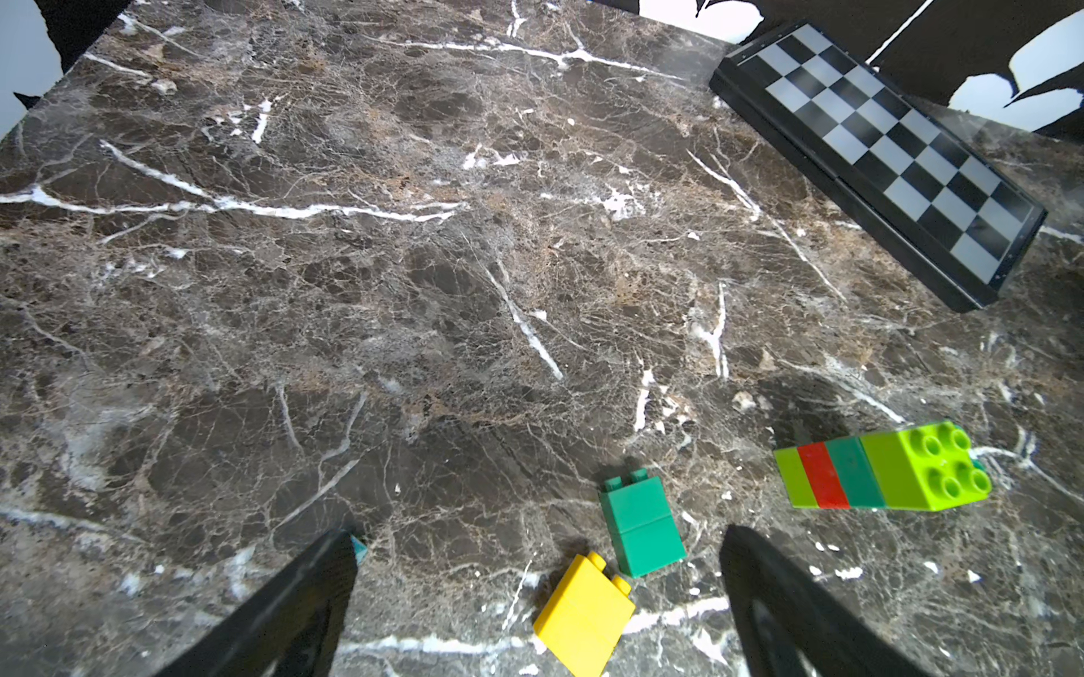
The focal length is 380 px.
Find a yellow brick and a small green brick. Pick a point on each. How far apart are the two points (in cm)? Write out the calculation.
Yellow brick: pixel (589, 610), depth: about 17.9 cm
Small green brick: pixel (927, 473), depth: about 16.6 cm
Gap in the image plane: about 16.0 cm
Depth gap = 17.9 - 16.6 = 1.3 cm
Total distance = sqrt(gap in the image plane^2 + depth gap^2) = sqrt(16.0^2 + 1.3^2) = 16.1 cm
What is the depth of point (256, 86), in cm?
28.5
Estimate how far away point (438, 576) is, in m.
0.188
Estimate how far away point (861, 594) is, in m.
0.217
